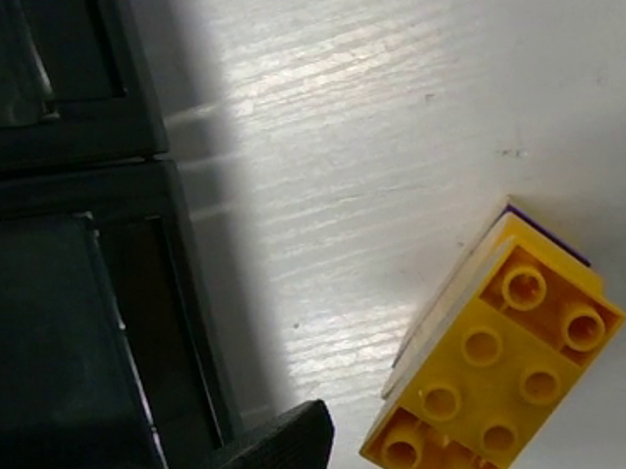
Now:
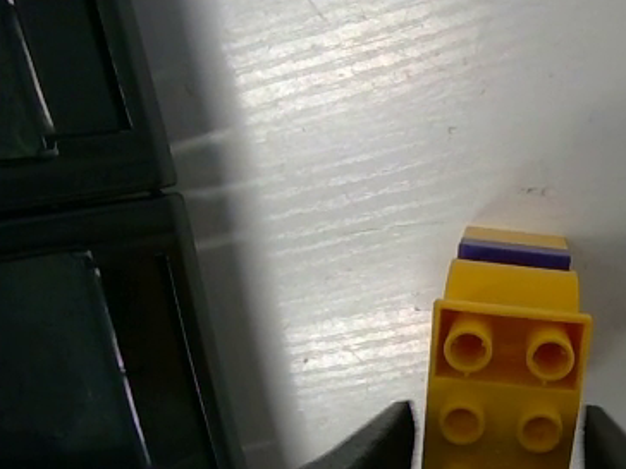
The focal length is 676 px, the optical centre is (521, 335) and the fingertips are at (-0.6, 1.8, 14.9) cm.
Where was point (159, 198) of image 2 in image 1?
[153, 163]
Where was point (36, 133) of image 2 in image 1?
[35, 102]
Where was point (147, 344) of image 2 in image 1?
[145, 308]
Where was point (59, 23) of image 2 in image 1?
out of view
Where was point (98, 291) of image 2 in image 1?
[97, 252]
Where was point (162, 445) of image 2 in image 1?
[163, 406]
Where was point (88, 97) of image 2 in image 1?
[84, 66]
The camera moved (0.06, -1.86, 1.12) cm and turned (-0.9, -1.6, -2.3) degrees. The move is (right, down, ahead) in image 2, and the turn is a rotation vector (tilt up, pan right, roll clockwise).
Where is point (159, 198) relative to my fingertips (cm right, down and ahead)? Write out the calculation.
Match in image 1: (153, 163)
Lens distortion: small
With the camera's turn undone = (153, 163) rotated by (0.9, 1.6, 2.3) degrees = (183, 140)
Parallax in y = 140 - 198 = -58 px
Pixels from centre = 140 - 335 = -195 px
Depth = (focal length * move down - pixels from centre * move ahead) / parallax = (676 * (-1.86) - (-195) * 1.12) / (-58) = (-1257.36 - (-218.4)) / (-58) = -1038.96 / (-58) = 17.9 cm
Right of the camera = (x - centre x) * depth / focal length = (159 - 521) * 17.9 / 676 = -9.6 cm
Down from the camera = (y - centre y) * depth / focal length = (198 - 335) * 17.9 / 676 = -3.6 cm
Offset = (right, down, depth) - fingertips = (-9.6, -3.6, 17.9) - (-0.6, 1.8, 14.9) = (-9.0, -5.4, 3.0) cm
If I closed now, would that point be between the fingertips? no
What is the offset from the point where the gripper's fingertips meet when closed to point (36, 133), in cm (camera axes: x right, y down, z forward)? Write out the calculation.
Match in image 1: (35, 102)
Lens distortion: small
With the camera's turn undone = (35, 102) rotated by (0.9, 1.6, 2.3) degrees = (70, 76)
Parallax in y = 76 - 133 = -57 px
Pixels from centre = 76 - 335 = -259 px
Depth = (focal length * move down - pixels from centre * move ahead) / parallax = (676 * (-1.86) - (-259) * 1.12) / (-57) = (-1257.36 - (-290.08)) / (-57) = -967.28 / (-57) = 17.0 cm
Right of the camera ≈ -12.4 cm
Down from the camera ≈ -5.2 cm
Offset = (right, down, depth) - fingertips = (-12.4, -5.2, 17.0) - (-0.6, 1.8, 14.9) = (-11.8, -7.0, 2.1) cm
If I closed now, would that point be between the fingertips? no
